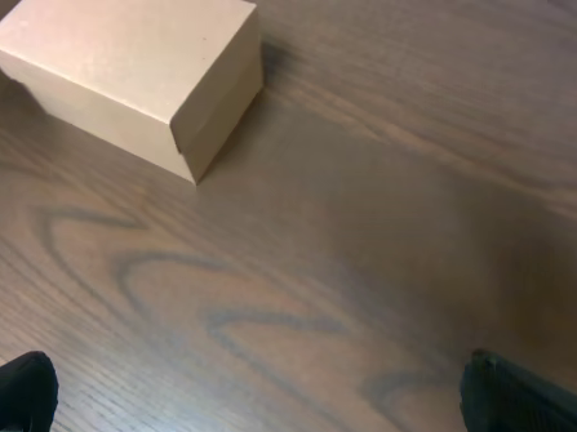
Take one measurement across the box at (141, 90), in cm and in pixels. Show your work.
Actual size ≈ 21.5 cm
Edges: (30, 90), (257, 90)
Size in the image = 257 − 30 = 227 px
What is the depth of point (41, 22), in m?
0.349
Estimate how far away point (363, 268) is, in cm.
35.7
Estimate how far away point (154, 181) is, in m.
0.403
